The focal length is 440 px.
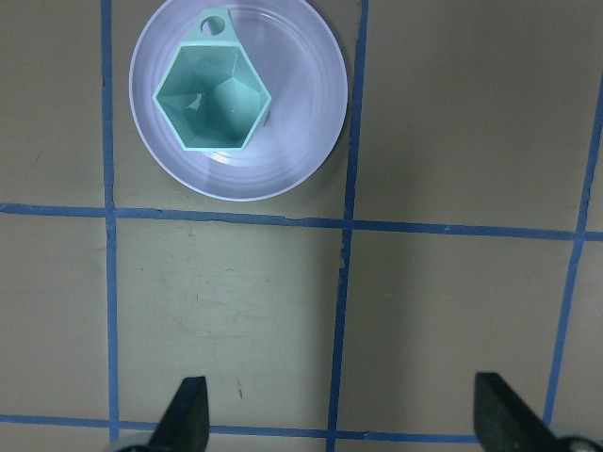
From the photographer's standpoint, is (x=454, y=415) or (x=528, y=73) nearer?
(x=528, y=73)

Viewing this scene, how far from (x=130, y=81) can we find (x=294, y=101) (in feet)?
0.498

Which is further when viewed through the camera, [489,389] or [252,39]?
[252,39]

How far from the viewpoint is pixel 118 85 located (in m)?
0.426

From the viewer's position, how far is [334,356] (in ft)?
1.567

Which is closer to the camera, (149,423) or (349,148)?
(349,148)

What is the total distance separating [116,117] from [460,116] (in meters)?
0.340

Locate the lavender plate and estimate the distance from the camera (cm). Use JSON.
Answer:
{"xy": [306, 131], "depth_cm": 42.9}

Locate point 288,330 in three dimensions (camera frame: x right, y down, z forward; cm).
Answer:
(-1.6, 11.1, 47.2)

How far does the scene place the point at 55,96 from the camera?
0.427 m

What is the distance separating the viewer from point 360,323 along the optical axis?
1.546 ft

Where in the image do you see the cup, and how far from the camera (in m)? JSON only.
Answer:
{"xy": [212, 99], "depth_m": 0.424}

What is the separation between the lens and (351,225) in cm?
45.2

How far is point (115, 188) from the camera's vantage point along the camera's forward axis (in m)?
0.444

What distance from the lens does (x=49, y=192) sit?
44.4 cm

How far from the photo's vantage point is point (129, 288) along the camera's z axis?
1.517ft

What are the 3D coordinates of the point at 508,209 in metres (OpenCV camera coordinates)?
(0.211, -0.019, 0.451)

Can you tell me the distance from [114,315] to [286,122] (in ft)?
0.899

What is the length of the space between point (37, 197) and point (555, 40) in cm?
53.8
